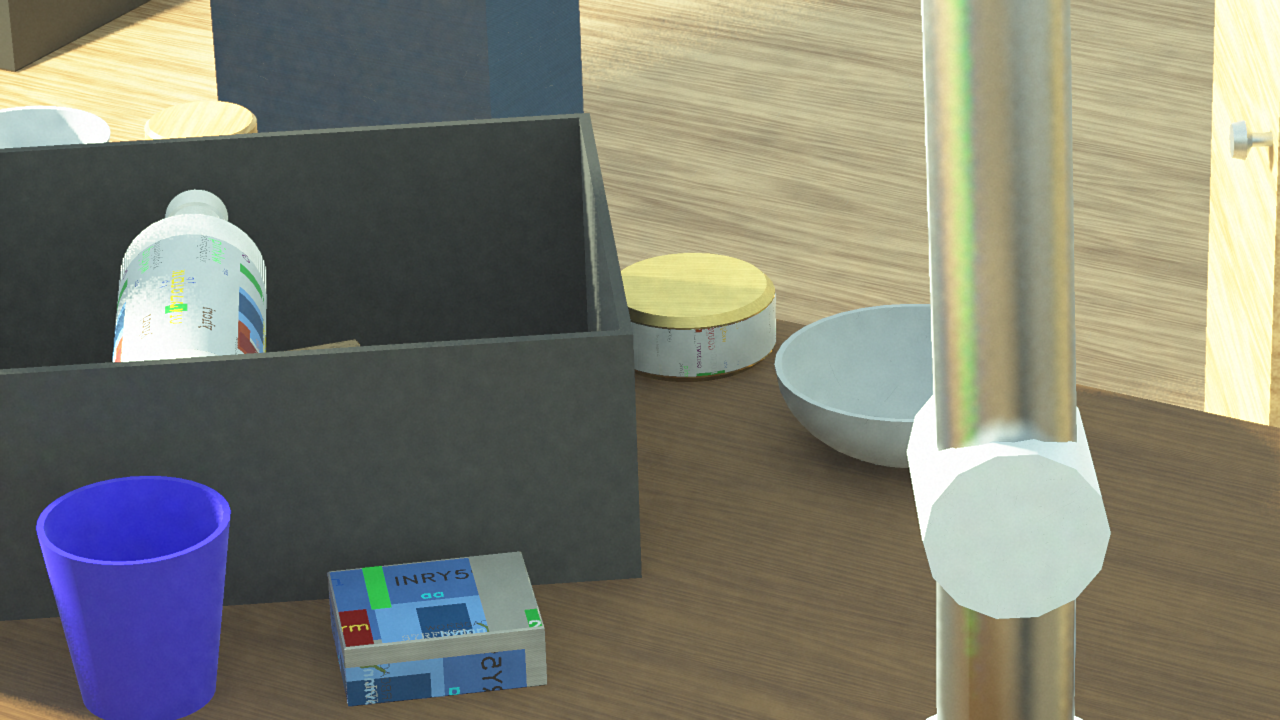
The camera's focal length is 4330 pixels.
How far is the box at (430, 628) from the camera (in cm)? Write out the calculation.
Real span: about 8.8 cm
Endpoints: (334, 639), (540, 617)
Apparent span = sqrt((540 - 334)^2 + (639 - 617)^2) = 207 px
Distance from the camera = focal length * real span / apparent span = 4330 * 8.8 / 207 = 184.1 cm
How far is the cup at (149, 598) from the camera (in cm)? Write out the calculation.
Real span: about 7.0 cm
Endpoints: (55, 598), (222, 598)
Apparent span = 222 - 55 = 167 px
Distance from the camera = focal length * real span / apparent span = 4330 * 7.0 / 167 = 181.5 cm
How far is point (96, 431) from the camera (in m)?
1.883
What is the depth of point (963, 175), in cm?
158.7
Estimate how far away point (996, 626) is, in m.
1.663
